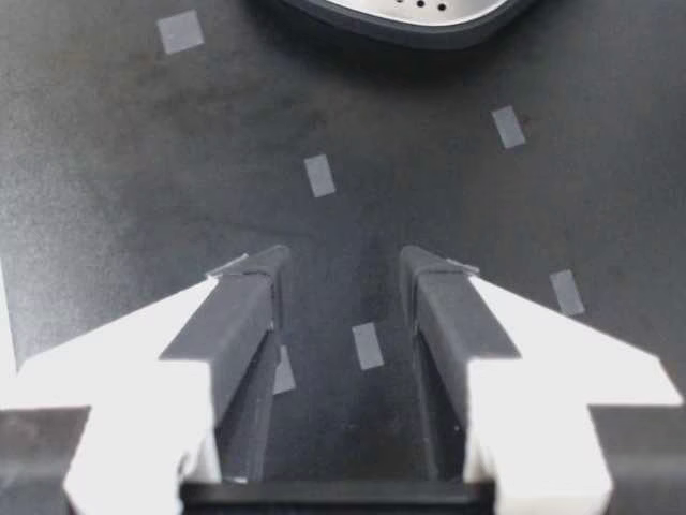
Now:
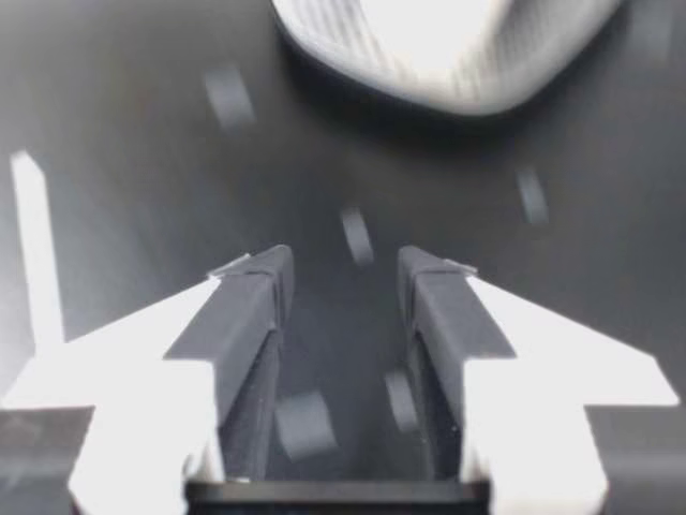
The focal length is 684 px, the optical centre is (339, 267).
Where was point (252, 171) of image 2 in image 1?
[206, 119]
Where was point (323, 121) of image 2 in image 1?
[280, 59]
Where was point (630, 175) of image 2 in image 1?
[621, 97]
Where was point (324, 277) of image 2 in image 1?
[289, 231]
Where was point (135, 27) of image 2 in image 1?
out of view
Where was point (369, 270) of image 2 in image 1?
[338, 221]
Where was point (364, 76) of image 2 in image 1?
out of view
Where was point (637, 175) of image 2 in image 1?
[628, 97]
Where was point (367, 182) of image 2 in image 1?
[331, 124]
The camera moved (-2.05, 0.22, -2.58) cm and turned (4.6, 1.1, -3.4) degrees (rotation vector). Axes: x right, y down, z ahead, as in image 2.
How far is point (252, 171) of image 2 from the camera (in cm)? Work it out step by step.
Match in image 1: (206, 119)
Lens distortion: small
Without the rotation = (206, 119) rotated by (-4.6, -1.1, 3.4) degrees = (202, 167)
Shift in x = 202 - 252 = -50 px
Pixels from centre = 202 - 339 = -137 px
Depth = (focal length × move right - pixels from centre × move ahead) / shift = (684 × (-2.05) - (-137) × (-2.58)) / (-50) = (-1402.2 - 353.46) / (-50) = -1755.66 / (-50) = 35.1 cm
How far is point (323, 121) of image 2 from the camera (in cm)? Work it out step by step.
Match in image 1: (280, 59)
Lens distortion: small
Without the rotation = (280, 59) rotated by (-4.6, -1.1, 3.4) degrees = (279, 114)
Shift in x = 279 - 323 = -44 px
Pixels from centre = 279 - 339 = -60 px
Depth = (focal length × move right - pixels from centre × move ahead) / shift = (684 × (-2.05) - (-60) × (-2.58)) / (-44) = (-1402.2 - 154.8) / (-44) = -1557 / (-44) = 35.4 cm
